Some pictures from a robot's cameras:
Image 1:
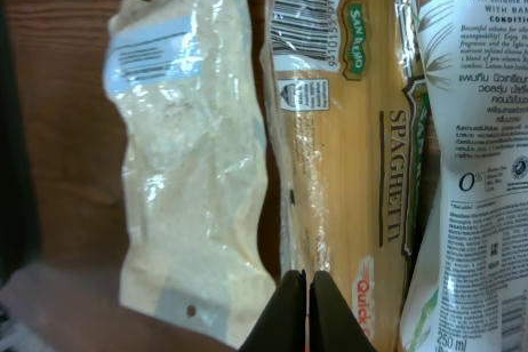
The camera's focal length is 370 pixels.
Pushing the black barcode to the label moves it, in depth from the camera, farther
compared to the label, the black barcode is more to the right in this shot.
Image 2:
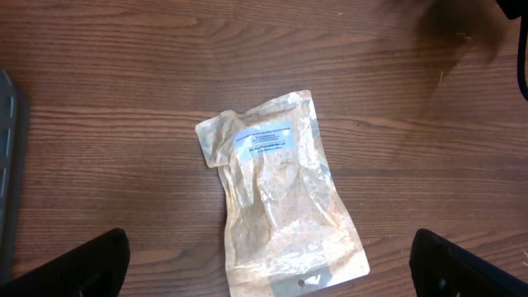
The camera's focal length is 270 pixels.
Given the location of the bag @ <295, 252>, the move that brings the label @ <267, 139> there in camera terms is 32 mm to the right, 127 mm down and 9 mm back.
